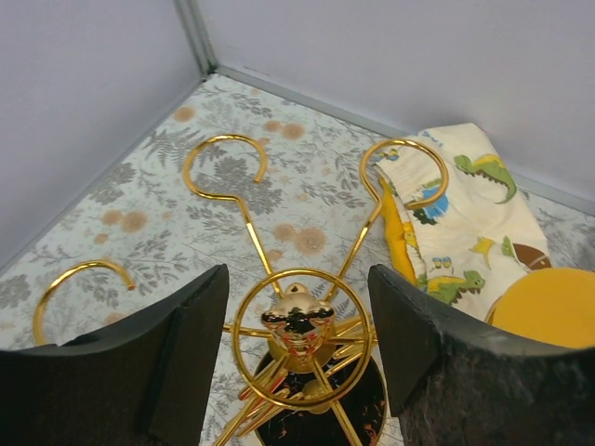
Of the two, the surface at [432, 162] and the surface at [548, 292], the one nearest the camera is the surface at [548, 292].
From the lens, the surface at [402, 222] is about 48.2 cm away.
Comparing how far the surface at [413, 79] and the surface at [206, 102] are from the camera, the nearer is the surface at [413, 79].
